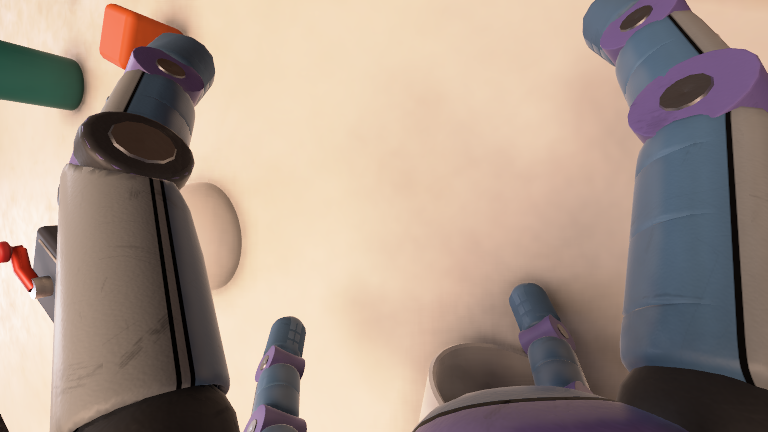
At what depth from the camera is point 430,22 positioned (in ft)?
0.77

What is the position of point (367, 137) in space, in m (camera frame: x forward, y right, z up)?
(0.265, -0.013, 0.060)

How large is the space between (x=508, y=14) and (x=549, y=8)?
2.3 centimetres

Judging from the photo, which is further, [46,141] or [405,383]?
[46,141]

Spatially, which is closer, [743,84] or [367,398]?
[743,84]

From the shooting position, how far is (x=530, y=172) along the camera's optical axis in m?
0.21

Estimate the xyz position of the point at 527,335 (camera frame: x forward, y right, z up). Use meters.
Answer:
(0.182, 0.076, -0.063)

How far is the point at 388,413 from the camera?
0.887 ft

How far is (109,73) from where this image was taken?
1.475 feet

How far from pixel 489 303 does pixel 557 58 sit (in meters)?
0.15

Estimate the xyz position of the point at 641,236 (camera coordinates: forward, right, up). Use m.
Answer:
(0.061, 0.046, -0.004)

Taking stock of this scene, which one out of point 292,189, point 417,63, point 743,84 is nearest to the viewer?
point 743,84

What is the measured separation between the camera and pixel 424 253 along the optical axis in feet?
0.81

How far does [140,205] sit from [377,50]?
22.9 centimetres

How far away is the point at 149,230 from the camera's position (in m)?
0.06

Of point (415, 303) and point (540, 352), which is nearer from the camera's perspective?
point (540, 352)

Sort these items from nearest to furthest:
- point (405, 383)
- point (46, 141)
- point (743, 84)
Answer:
point (743, 84), point (405, 383), point (46, 141)

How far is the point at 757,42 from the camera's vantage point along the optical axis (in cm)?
15.9

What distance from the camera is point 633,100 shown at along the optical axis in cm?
8.5

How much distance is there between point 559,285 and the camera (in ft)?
0.68

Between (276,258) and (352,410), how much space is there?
0.480 feet

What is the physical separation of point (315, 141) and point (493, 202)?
6.07 inches

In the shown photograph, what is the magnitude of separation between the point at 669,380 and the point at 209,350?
6.9 centimetres
